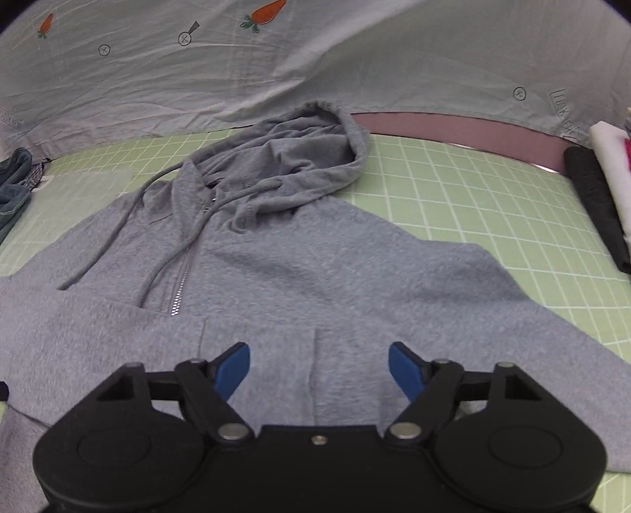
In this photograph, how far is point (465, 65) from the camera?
33.8cm

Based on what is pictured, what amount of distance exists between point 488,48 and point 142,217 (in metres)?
0.542

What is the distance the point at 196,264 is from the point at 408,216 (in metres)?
0.213

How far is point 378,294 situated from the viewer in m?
0.219

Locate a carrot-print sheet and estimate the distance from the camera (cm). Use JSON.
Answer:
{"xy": [316, 63], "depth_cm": 34.9}

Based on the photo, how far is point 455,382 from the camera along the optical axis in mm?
76

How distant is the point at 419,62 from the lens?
1.152ft

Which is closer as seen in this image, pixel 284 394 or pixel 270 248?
pixel 284 394

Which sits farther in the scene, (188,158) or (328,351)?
(188,158)

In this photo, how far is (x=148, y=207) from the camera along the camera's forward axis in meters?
0.265

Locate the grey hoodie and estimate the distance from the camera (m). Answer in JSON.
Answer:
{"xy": [300, 253], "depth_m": 0.237}

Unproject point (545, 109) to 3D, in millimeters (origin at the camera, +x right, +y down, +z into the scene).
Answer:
(411, -301, 356)

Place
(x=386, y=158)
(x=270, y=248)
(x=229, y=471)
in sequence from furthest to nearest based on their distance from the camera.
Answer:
(x=386, y=158)
(x=270, y=248)
(x=229, y=471)

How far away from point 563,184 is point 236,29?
2.025ft

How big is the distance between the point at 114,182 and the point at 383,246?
38.6cm

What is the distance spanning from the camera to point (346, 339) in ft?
0.631

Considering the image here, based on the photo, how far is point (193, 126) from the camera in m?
0.422

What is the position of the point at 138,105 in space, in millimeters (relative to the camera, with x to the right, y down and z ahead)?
(-346, -315, 404)

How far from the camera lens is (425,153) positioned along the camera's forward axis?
1.284ft
